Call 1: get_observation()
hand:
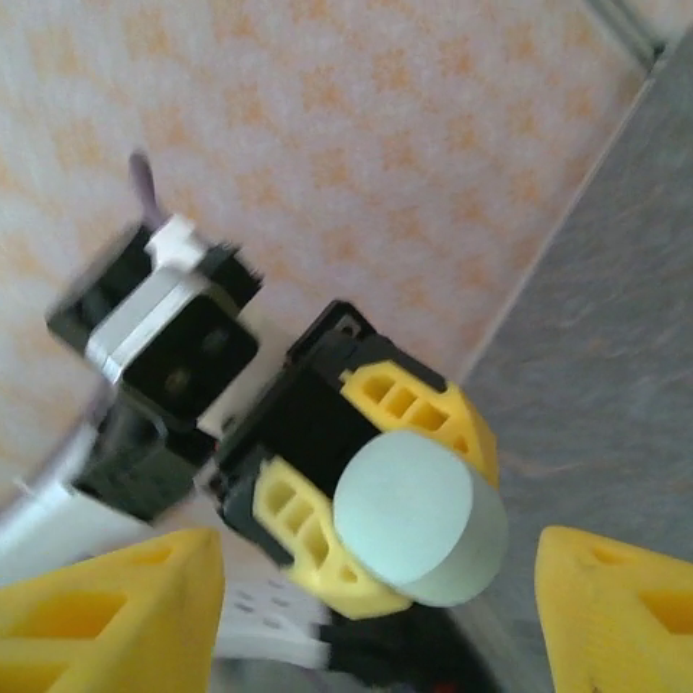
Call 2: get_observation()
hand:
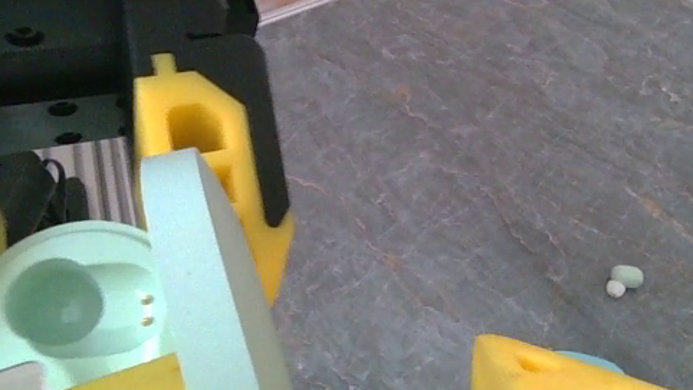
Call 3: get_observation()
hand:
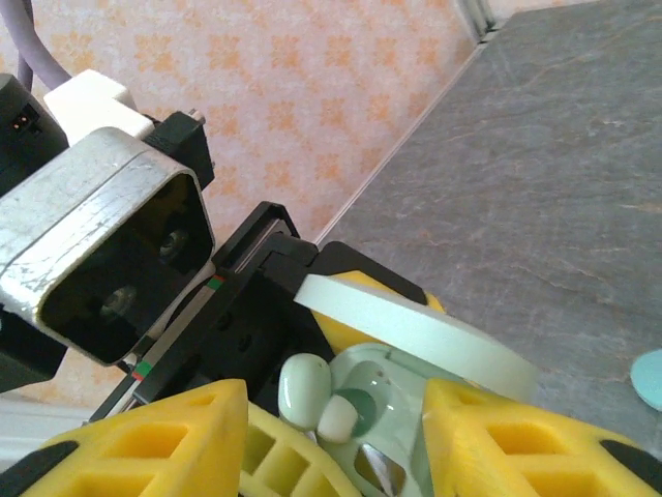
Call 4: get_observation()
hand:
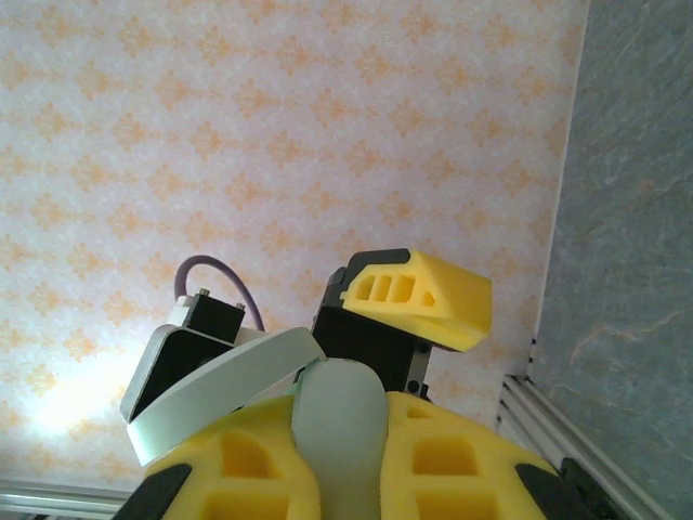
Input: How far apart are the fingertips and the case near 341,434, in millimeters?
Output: 22 millimetres
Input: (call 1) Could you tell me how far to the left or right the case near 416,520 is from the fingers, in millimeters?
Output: 10 millimetres to the right
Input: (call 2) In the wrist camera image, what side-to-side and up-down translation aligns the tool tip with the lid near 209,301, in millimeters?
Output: 19 millimetres to the left / 27 millimetres up
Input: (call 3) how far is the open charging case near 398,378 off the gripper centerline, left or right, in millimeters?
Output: 17 millimetres to the right
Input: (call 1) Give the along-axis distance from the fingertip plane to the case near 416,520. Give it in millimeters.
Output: 47 millimetres
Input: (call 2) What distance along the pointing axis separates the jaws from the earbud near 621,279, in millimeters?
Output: 247 millimetres
